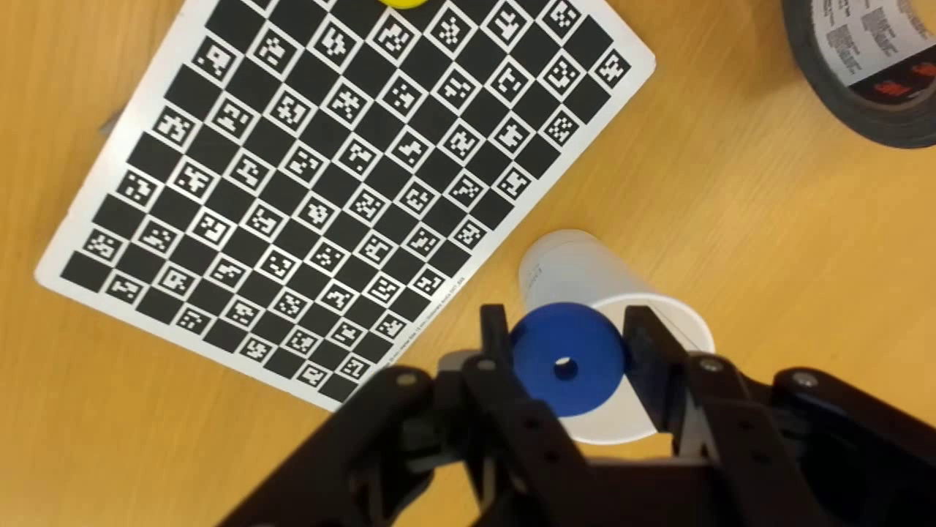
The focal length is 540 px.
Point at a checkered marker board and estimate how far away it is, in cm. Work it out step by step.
Pixel: (349, 132)
Opposite edges: (158, 50), (499, 242)
Span in the image = sqrt((499 - 158)^2 + (242 - 50)^2) = 391 px
Physical span ≈ 19.9 cm
Depth = focal length * physical span / span in the image = 540 * 19.9 / 391 = 27.5 cm
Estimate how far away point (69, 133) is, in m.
0.279
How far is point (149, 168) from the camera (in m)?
0.272
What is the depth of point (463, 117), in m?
0.286
